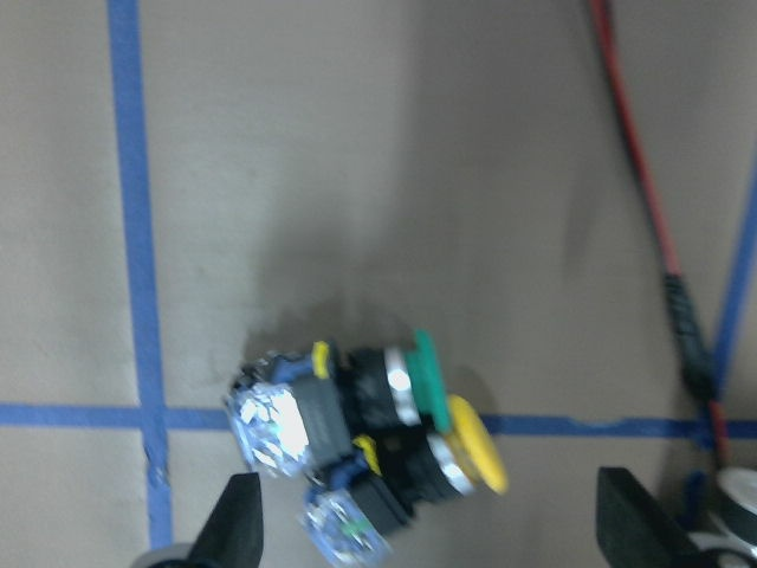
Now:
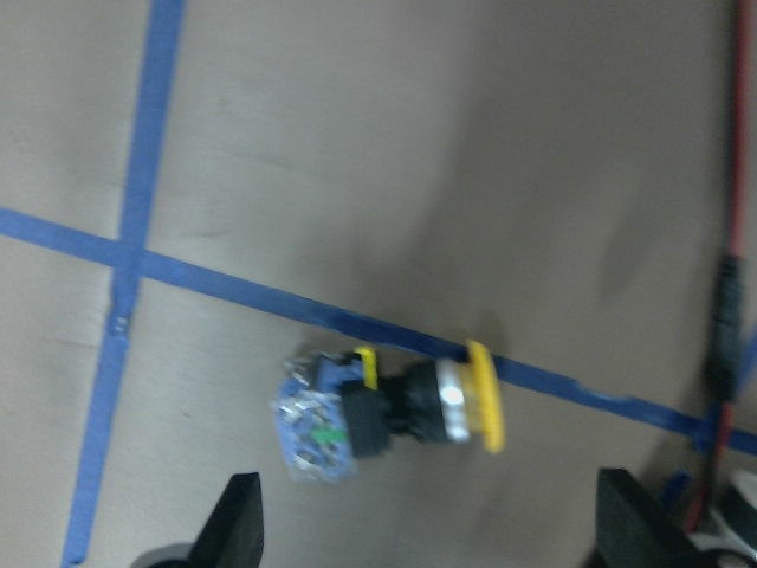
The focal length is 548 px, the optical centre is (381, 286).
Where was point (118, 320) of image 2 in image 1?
[157, 472]
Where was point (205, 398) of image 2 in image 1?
hidden
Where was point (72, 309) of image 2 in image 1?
[116, 473]
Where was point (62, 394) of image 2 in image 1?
[125, 546]
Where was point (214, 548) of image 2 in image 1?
on the gripper
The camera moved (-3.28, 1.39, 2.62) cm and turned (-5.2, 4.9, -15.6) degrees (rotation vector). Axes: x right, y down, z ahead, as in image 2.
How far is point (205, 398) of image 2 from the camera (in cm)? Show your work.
In image 1: hidden, so can't triangulate
Depth ≈ 19.8 cm
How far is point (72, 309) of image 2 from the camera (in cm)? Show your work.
In image 1: (116, 473)
Lens distortion: small
Corrected for the turn = (116, 473) rotated by (5.2, -4.9, 15.6) degrees = (27, 342)
Shift in x = 27 − 72 = -45 px
Pixels from centre = 27 − 381 = -354 px
Depth = (focal length × move right − pixels from centre × move ahead) / shift = (548 × (-3.28) − (-354) × 2.62) / (-45) = (-1797.44 − (-927.48)) / (-45) = -869.96 / (-45) = 19.3 cm
